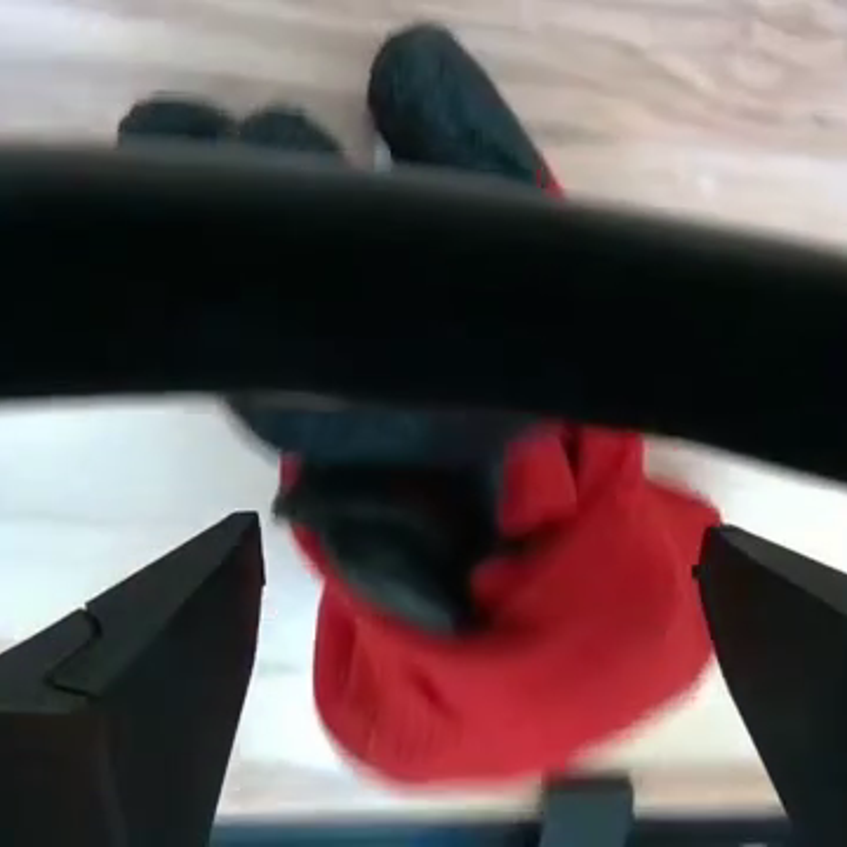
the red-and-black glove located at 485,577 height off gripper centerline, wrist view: 4 millimeters down
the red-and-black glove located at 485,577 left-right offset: 2 millimeters to the left
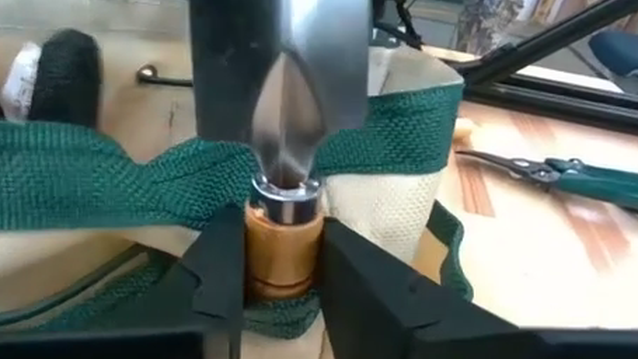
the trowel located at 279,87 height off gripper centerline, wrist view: 42 millimeters up
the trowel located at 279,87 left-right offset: 6 millimeters to the left
